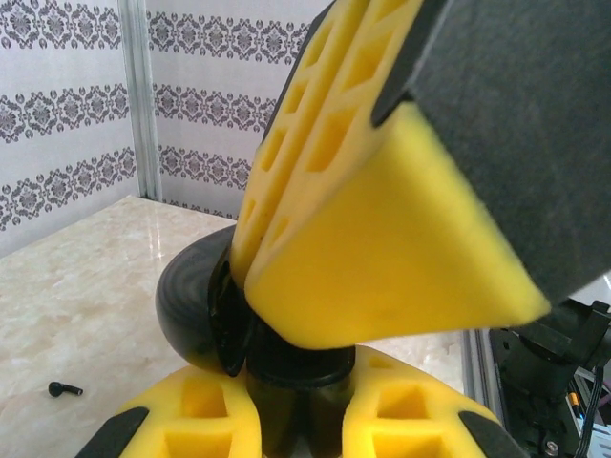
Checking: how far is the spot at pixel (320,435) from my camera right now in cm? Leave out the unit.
8.2
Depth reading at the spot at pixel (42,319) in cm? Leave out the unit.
48.2
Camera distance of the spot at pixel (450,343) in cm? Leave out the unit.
50.5
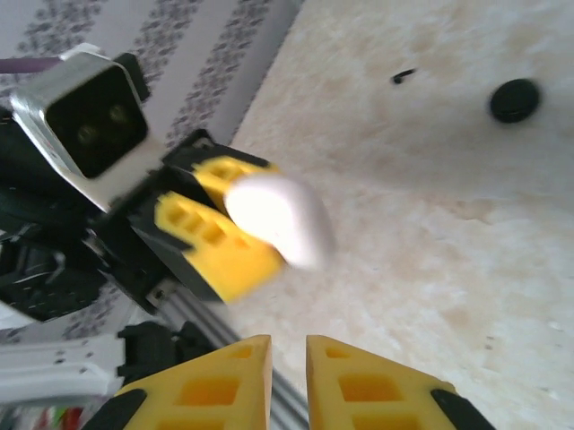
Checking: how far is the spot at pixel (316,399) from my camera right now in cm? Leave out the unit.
6.6
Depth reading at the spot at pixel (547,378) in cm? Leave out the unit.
28.6
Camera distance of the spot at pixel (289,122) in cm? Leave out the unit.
64.6
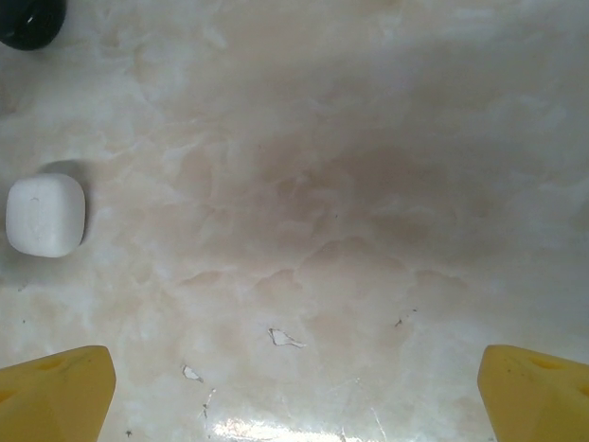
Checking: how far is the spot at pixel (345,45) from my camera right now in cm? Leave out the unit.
16.2
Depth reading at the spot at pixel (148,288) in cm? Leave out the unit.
19.1
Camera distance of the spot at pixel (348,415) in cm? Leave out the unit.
15.3
